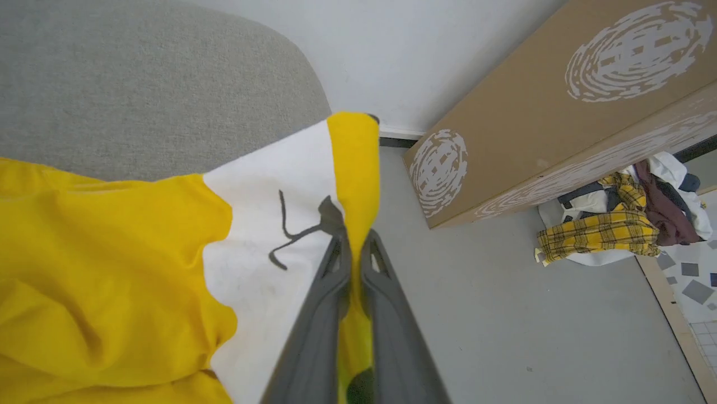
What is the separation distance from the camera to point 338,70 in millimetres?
541

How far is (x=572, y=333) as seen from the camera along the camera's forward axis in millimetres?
836

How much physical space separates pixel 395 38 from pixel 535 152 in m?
0.340

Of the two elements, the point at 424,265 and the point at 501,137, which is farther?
the point at 424,265

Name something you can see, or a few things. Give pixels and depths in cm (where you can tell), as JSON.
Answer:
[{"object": "T-shirt", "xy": [111, 252]}, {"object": "brown cardboard box", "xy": [559, 101], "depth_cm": 47.8}]

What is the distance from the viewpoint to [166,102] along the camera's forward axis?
209 millimetres

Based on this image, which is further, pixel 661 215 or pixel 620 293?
pixel 620 293

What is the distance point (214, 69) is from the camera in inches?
9.85

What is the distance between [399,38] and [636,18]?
14.12 inches

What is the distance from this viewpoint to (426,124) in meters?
0.810

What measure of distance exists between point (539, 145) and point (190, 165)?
1.857ft

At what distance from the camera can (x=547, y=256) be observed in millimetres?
925

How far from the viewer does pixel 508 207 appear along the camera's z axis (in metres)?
0.757

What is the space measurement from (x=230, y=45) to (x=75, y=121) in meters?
0.161

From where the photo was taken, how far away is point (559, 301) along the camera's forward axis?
2.857 ft

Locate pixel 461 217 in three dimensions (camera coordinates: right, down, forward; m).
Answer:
(0.271, 0.044, 0.711)

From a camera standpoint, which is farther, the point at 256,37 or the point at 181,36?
the point at 256,37

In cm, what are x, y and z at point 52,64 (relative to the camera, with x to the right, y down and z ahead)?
(-21.3, -9.5, 18.1)
